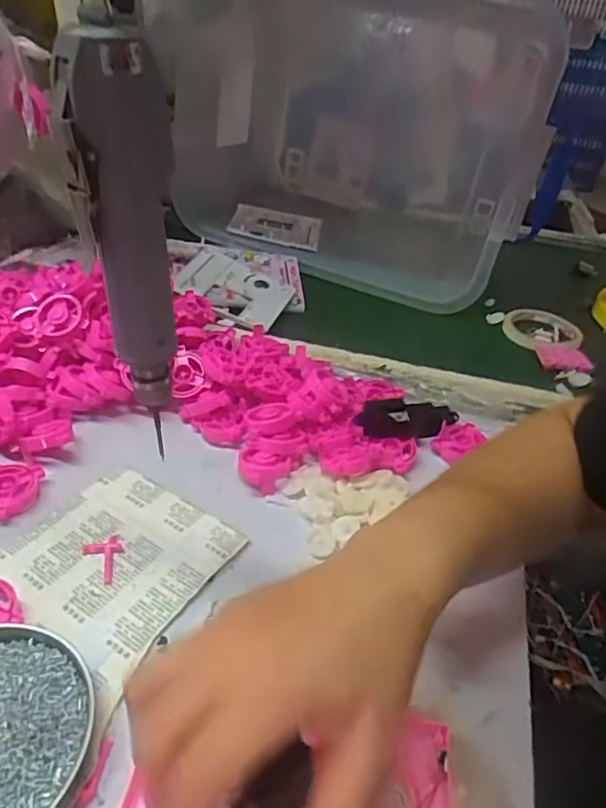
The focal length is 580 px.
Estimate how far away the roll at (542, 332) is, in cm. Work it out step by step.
Endpoints: (501, 329), (579, 329)
Actual size ≈ 10.4 cm
Size in pixels = 579 − 501 = 78 px
Depth = focal length × actual size / size in pixels = 580 × 10.4 / 78 = 77.3 cm
